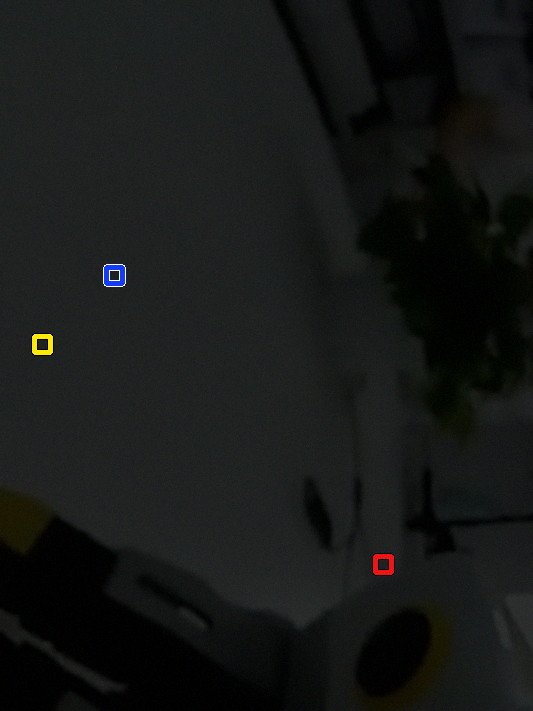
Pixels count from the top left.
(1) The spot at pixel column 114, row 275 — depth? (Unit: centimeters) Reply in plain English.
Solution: It's about 26.9 cm away.
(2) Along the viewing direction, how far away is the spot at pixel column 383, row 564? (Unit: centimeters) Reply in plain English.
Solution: Close to 118.8 cm.
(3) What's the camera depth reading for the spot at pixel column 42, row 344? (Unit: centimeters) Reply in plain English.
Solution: The camera is 21.0 cm from the spot at pixel column 42, row 344.
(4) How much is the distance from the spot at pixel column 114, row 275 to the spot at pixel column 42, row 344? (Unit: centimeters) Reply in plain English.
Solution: I'd say 6.9 cm.
